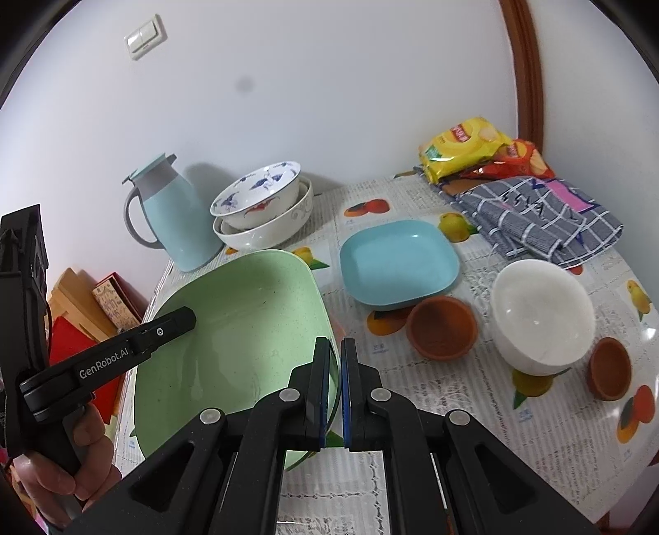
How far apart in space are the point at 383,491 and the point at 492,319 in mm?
180

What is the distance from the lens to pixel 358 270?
1.113 feet

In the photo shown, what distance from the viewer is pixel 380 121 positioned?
451mm

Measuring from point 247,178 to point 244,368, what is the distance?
0.44 meters

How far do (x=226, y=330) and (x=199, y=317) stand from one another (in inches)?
1.06

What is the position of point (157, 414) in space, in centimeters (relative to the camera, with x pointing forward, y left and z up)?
(11.9, 11.7, -8.8)

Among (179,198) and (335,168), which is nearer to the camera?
(179,198)

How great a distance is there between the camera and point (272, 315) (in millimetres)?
168

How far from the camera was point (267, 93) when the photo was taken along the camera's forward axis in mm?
384

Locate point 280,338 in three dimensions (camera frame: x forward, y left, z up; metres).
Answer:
(0.157, 0.035, -0.037)

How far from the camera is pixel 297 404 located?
2.85 inches

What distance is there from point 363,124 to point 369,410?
531mm

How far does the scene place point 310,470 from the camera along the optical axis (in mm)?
188

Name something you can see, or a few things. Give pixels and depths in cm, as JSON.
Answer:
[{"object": "green plate", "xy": [230, 329], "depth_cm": 17.3}]

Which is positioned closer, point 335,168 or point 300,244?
point 300,244

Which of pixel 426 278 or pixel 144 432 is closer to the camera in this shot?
pixel 144 432

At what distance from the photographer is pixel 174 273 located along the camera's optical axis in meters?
0.49

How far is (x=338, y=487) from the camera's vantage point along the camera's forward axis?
17.1 centimetres
